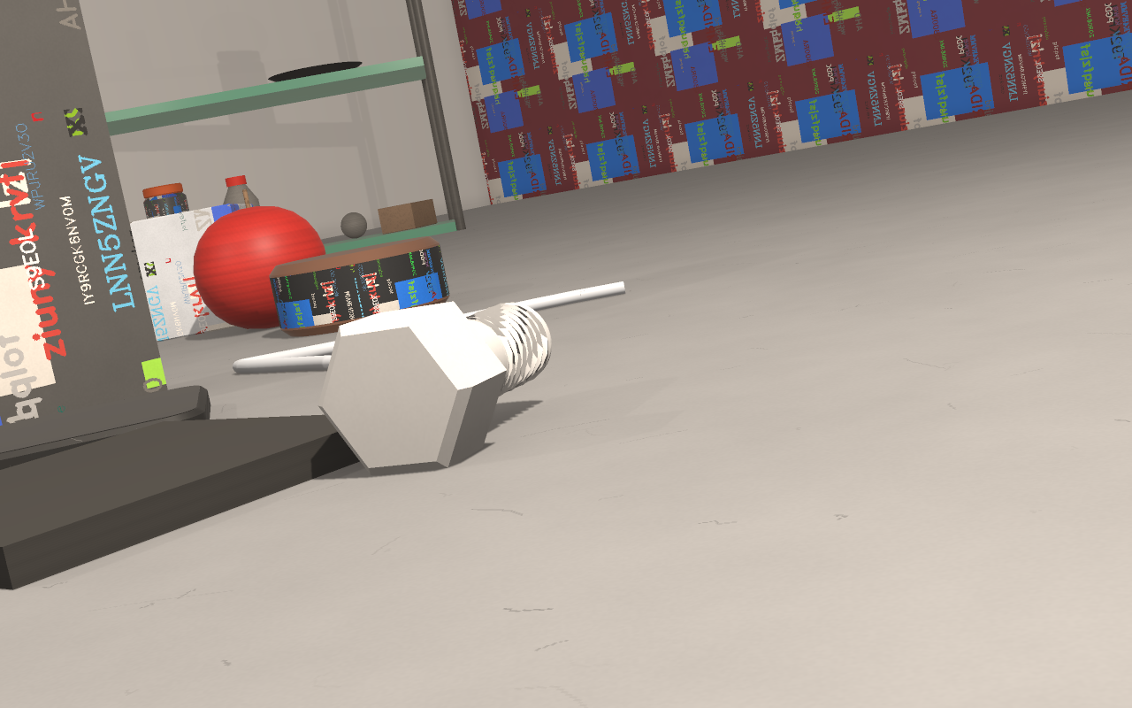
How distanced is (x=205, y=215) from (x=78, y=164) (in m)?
0.33

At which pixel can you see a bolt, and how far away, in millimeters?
[428, 380], 266 millimeters

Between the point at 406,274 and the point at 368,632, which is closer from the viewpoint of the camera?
the point at 368,632

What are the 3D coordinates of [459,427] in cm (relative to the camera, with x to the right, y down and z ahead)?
(-2.1, 1.4, 26.7)

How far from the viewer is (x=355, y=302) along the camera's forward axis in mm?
635

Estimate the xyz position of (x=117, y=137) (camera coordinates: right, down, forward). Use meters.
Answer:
(-1.148, -0.553, 3.485)

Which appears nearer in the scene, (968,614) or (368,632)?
(968,614)

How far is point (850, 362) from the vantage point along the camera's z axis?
0.995ft

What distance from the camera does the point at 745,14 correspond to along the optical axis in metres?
3.86

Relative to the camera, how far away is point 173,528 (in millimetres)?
260

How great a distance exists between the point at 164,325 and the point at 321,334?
208 millimetres

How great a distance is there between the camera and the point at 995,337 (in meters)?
0.30

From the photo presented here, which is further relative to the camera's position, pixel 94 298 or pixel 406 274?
pixel 406 274

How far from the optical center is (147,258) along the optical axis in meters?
0.81

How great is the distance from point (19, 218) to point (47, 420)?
0.09 meters

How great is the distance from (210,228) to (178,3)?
3.17 metres

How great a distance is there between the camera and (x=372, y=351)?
26.9 centimetres

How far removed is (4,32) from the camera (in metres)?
0.47
